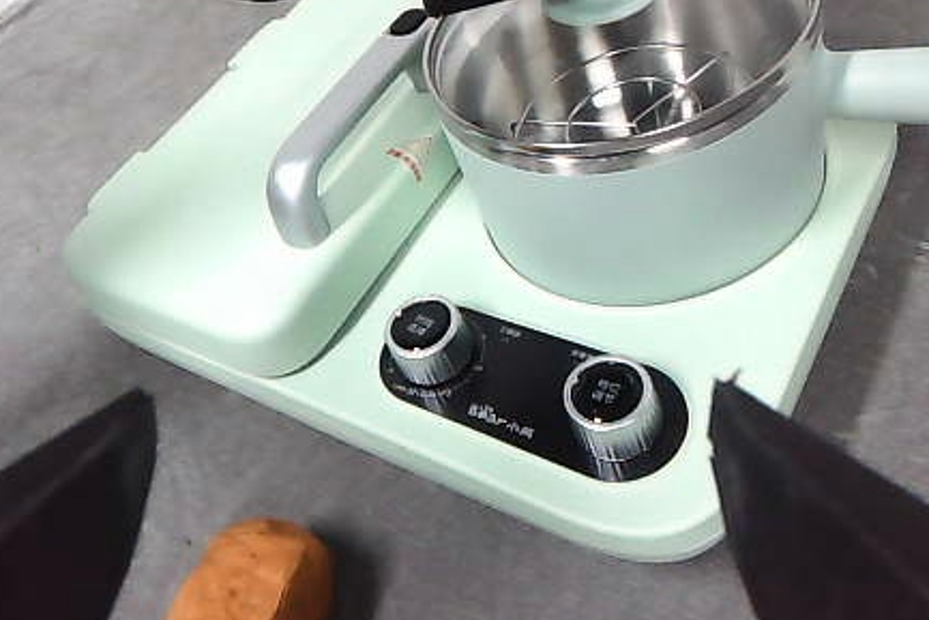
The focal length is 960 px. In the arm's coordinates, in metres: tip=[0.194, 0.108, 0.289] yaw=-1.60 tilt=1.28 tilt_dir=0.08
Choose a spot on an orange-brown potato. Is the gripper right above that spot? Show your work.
Orange-brown potato: at (239, 610)
Spot straight below the gripper: below the image
Offset right in the image ≈ -0.153 m
Offset up in the image ≈ 0.106 m
Image right, in the arm's axes = (cos(yaw), sin(yaw)) = (cos(-1.60), sin(-1.60)) = (-0.029, -1.000)
Image up, in the arm's axes = (-sin(yaw), cos(yaw)) = (1.000, -0.029)
Move = offset right × image right + offset up × image up = -0.153 × (-0.029, -1.000) + 0.106 × (1.000, -0.029) = (0.110, 0.150) m
New position = tip + move = (0.194, 0.108) + (0.110, 0.150) = (0.304, 0.258) m
Distance to move = √(0.110² + 0.150²) = 0.186 m
Lined up (within 0.02 m)? 0.186 ≥ 0.02, so no
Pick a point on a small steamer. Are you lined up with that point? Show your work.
Small steamer: at (651, 213)
Spot straight below the gripper: below the image
Offset right in the image ≈ 0.030 m
Offset up in the image ≈ 0.194 m
Image right, in the arm's axes = (cos(yaw), sin(yaw)) = (cos(-1.60), sin(-1.60)) = (-0.029, -1.000)
Image up, in the arm's axes = (-sin(yaw), cos(yaw)) = (1.000, -0.029)
Move = offset right × image right + offset up × image up = 0.030 × (-0.029, -1.000) + 0.194 × (1.000, -0.029) = (0.193, -0.036) m
New position = tip + move = (0.194, 0.108) + (0.193, -0.036) = (0.387, 0.072) m
Distance to move = √(0.193² + (-0.036)²) = 0.196 m
Lined up (within 0.02 m)? 0.196 ≥ 0.02, so no
